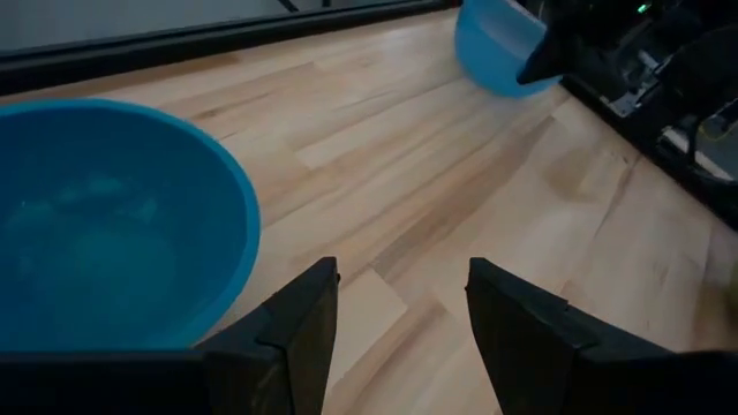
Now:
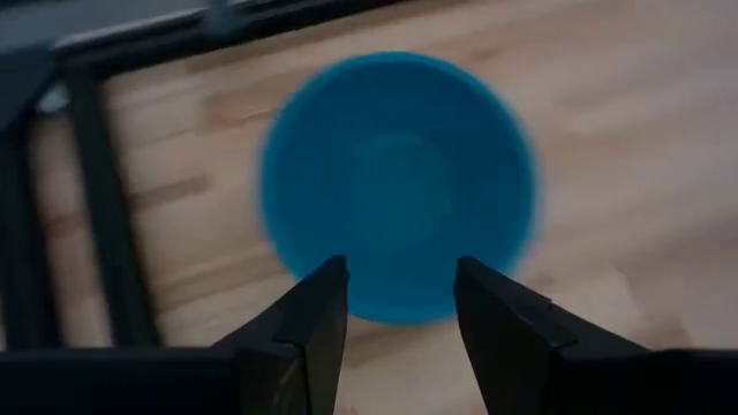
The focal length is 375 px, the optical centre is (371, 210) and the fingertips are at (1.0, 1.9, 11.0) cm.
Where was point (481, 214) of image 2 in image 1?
[211, 249]
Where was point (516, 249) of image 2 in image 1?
[238, 266]
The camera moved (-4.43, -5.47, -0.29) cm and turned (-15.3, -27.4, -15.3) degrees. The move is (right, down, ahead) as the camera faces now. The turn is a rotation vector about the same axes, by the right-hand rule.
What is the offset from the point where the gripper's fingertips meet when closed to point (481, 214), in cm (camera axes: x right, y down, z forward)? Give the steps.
Match in image 1: (211, 249)
Lens distortion: small
Without the rotation = (211, 249) rotated by (15.3, 27.4, 15.3) degrees = (406, 131)
Parallax in y = 131 - 214 = -83 px
Pixels from centre = 131 - 210 = -79 px
Depth = (focal length * move down - pixels from centre * move ahead) / parallax = (375 * (-5.47) - (-79) * (-0.29)) / (-83) = (-2051.25 - 22.91) / (-83) = -2074.16 / (-83) = 25.0 cm
Right of the camera = (x - centre x) * depth / focal length = (481 - 371) * 25.0 / 375 = 7.3 cm
Down from the camera = (y - centre y) * depth / focal length = (214 - 210) * 25.0 / 375 = 0.3 cm
From the fingertips = (right, down, depth) - fingertips = (7.3, 0.3, 25.0) - (1.0, 1.9, 11.0) = (6.3, -1.6, 14.0) cm
Would the fingertips close on that exact spot? no
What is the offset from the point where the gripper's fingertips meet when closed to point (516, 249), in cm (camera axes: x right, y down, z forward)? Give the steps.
Match in image 1: (238, 266)
Lens distortion: small
Without the rotation = (238, 266) rotated by (15.3, 27.4, 15.3) degrees = (426, 152)
Parallax in y = 152 - 249 = -97 px
Pixels from centre = 152 - 210 = -58 px
Depth = (focal length * move down - pixels from centre * move ahead) / parallax = (375 * (-5.47) - (-58) * (-0.29)) / (-97) = (-2051.25 - 16.82) / (-97) = -2068.07 / (-97) = 21.3 cm
Right of the camera = (x - centre x) * depth / focal length = (516 - 371) * 21.3 / 375 = 8.2 cm
Down from the camera = (y - centre y) * depth / focal length = (249 - 210) * 21.3 / 375 = 2.2 cm
From the fingertips = (right, down, depth) - fingertips = (8.2, 2.2, 21.3) - (1.0, 1.9, 11.0) = (7.2, 0.3, 10.3) cm
Would the fingertips close on that exact spot? no
